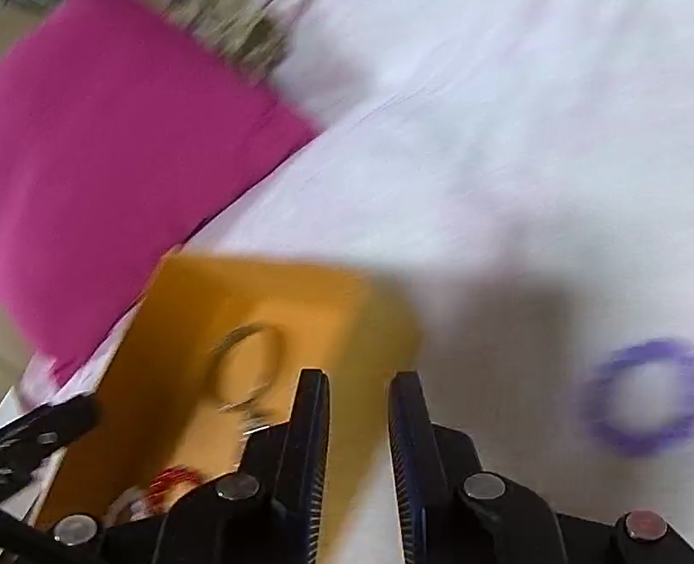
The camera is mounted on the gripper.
Distance between point (71,105) and point (281,201) please
In cm, please. Roughly is fine.

Around 25 cm.

Need depth of point (27,250) from the camera. In cm, please. Roughly is fine.

It's roughly 46 cm from the lens.

Distance of point (21,363) from the lens (cm)? Roughly is fine.

Maybe 55 cm.

Point (21,363) from point (127,180), distance (cm)? Roughly is fine.

My estimate is 28 cm.

